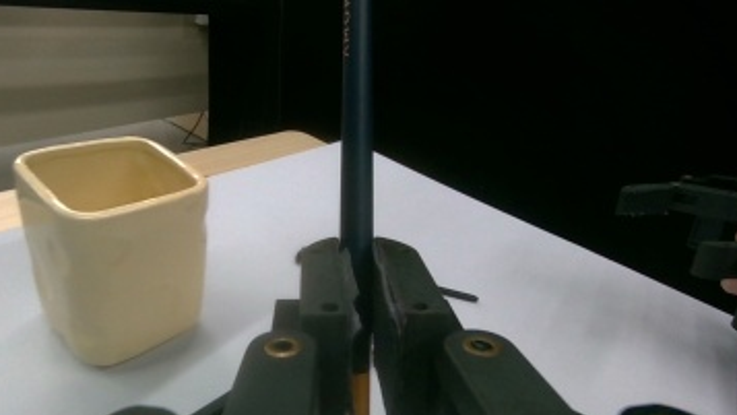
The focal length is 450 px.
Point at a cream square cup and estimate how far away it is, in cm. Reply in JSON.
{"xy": [114, 248], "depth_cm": 21.6}
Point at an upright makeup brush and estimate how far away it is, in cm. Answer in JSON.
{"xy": [354, 124], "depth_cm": 9.1}
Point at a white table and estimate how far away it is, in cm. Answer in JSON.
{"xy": [537, 300], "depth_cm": 41.0}
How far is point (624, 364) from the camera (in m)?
0.356
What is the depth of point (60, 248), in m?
0.213
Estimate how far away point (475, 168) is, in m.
1.154
